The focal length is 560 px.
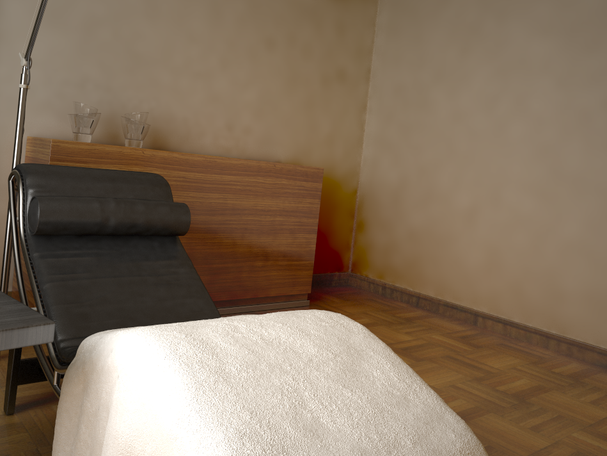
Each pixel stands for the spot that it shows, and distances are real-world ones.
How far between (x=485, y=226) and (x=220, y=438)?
296 cm

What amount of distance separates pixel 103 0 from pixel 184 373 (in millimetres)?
2573

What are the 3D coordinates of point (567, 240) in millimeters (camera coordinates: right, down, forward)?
(1498, 68, 3230)

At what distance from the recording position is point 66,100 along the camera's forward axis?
2.96m

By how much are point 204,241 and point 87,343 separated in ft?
5.66

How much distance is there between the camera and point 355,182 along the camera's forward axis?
4.44 meters

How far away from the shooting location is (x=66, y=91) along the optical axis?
9.67ft

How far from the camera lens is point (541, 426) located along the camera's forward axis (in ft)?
7.36

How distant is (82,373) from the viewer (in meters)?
1.36

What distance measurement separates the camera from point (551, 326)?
3.31 metres

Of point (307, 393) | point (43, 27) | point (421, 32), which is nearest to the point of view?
point (307, 393)

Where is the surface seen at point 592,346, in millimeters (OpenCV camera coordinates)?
(1564, 633, 3136)

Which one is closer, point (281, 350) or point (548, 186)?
point (281, 350)

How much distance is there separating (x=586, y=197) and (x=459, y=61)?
1246 mm

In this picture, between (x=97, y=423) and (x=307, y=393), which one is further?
(x=97, y=423)

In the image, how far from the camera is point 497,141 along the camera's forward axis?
355 cm

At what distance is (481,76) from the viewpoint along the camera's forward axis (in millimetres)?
3630

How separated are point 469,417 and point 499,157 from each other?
1.84 metres

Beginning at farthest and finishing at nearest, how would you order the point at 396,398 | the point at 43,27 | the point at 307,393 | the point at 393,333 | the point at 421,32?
1. the point at 421,32
2. the point at 393,333
3. the point at 43,27
4. the point at 396,398
5. the point at 307,393

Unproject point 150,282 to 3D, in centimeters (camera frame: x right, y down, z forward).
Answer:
(-53, 19, 198)

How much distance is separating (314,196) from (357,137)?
3.26 ft

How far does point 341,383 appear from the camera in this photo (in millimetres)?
1223
